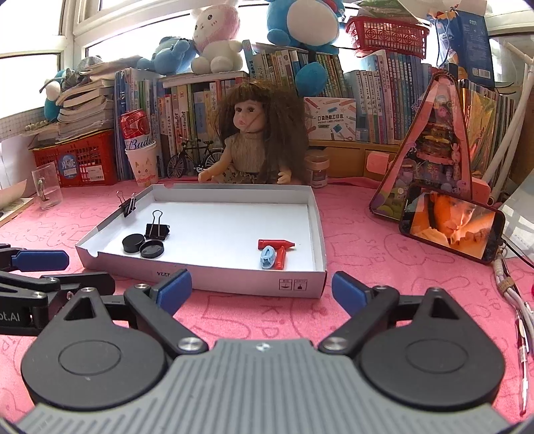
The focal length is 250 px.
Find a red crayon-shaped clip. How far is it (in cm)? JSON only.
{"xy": [262, 243], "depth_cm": 31.4}
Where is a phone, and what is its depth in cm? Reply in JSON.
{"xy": [466, 228], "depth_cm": 26.9}
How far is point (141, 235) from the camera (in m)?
0.320
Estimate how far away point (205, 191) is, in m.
0.444
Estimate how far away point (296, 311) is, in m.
0.222
